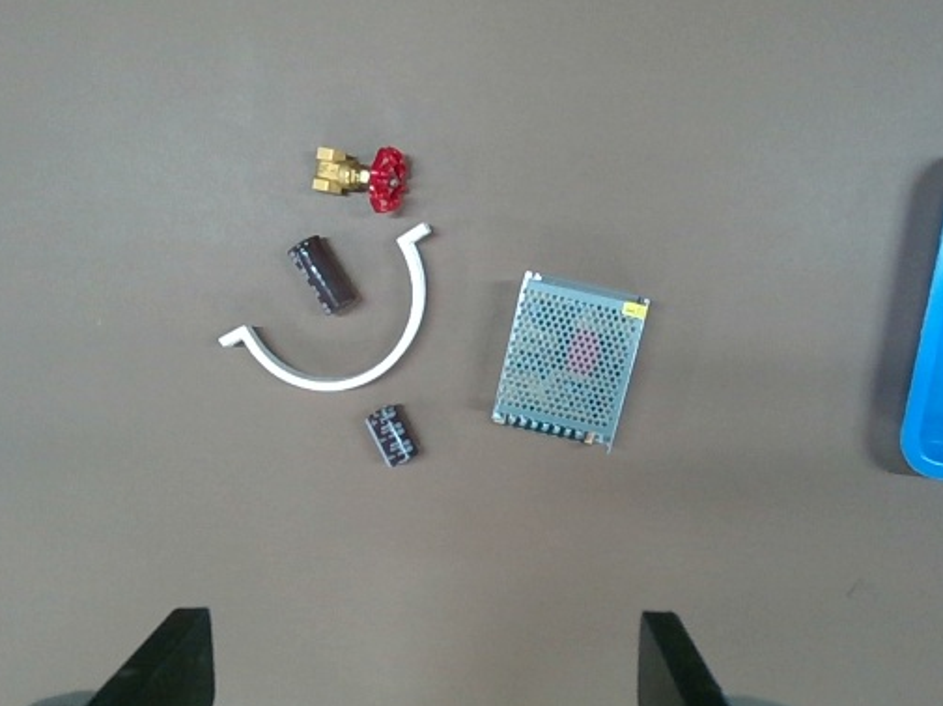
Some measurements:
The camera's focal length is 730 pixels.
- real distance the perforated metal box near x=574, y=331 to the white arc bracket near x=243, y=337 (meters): 0.272
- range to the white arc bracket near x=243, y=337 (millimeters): 602
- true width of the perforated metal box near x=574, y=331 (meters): 0.100
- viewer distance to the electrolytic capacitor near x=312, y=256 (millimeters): 587
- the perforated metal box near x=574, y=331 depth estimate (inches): 22.6
